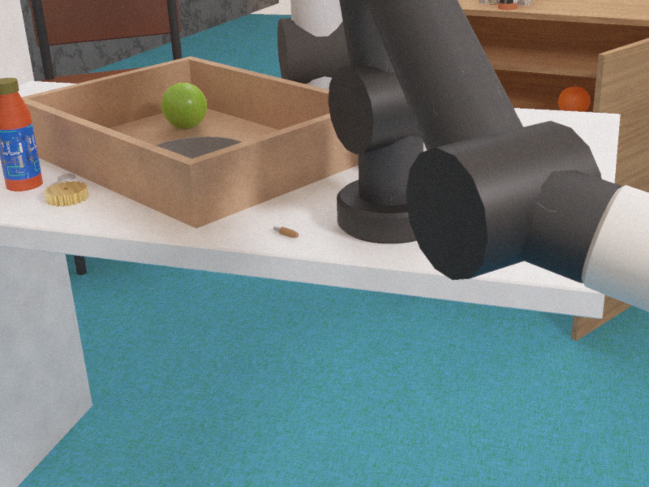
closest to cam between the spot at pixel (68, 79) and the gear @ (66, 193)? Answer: the gear @ (66, 193)
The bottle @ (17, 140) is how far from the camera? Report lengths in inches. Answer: 42.6 in
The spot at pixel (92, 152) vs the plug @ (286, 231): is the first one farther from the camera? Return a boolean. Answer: true
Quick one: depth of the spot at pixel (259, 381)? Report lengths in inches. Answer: 77.7 in
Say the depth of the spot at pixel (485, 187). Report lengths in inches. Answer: 21.7 in
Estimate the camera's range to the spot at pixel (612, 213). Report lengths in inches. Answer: 21.6 in
